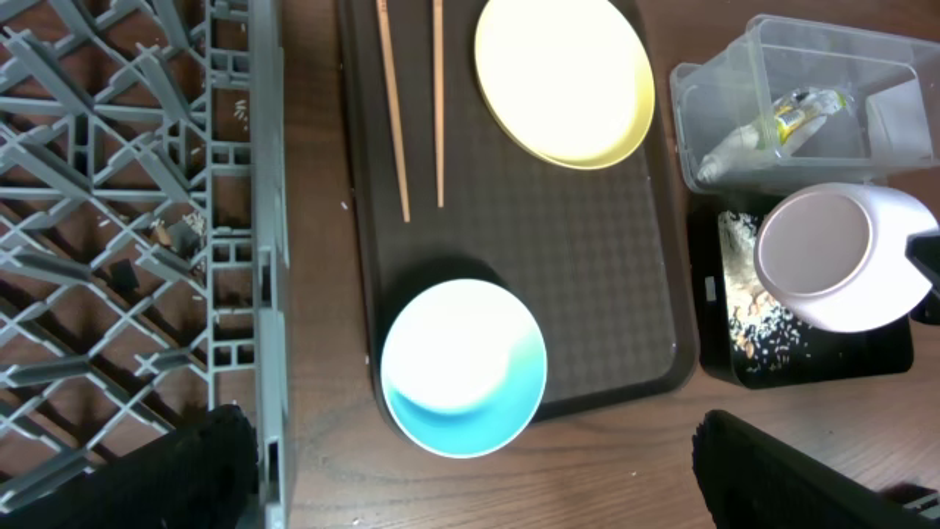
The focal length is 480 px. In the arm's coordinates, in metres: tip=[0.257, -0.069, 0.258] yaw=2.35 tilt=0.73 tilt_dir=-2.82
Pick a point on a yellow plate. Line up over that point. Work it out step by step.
Yellow plate: pixel (563, 63)
Going straight down, the gripper lands at: (334, 374)
Gap right in the picture ≈ 0.188 m
Gap up in the picture ≈ 0.281 m
Picture right, in the arm's axes = (cos(yaw), sin(yaw)) = (cos(2.35), sin(2.35)) = (-0.703, 0.711)
Picture up, in the arm's axes = (-sin(yaw), cos(yaw)) = (-0.711, -0.703)
Move = gap right × picture right + gap up × picture up = 0.188 × (-0.703, 0.711) + 0.281 × (-0.711, -0.703) = (-0.332, -0.064) m
New position = tip + move = (0.257, -0.069) + (-0.332, -0.064) = (-0.075, -0.133) m
Distance to move = √((-0.332)² + (-0.064)²) = 0.338 m
Lined up before moving (within 0.02 m)? 0.338 ≥ 0.02, so no
